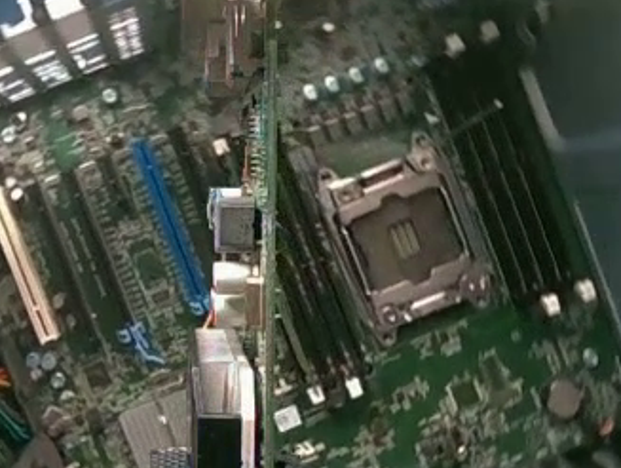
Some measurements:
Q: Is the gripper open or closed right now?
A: I can't tell, because no gripper fingers are clearly visible in this photo.
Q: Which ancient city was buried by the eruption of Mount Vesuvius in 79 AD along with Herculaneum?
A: It was Pompeii.
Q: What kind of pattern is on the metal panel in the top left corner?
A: Rows of narrow slots
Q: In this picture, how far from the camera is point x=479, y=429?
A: 42.9 cm.
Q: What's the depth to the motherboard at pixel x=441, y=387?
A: 42.5 cm.
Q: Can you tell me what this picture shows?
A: It shows a close view of green computer circuitry, with a square metal-framed socket on the right, long slots including a blue one on the left, and an upright green board seen edge-on in between.
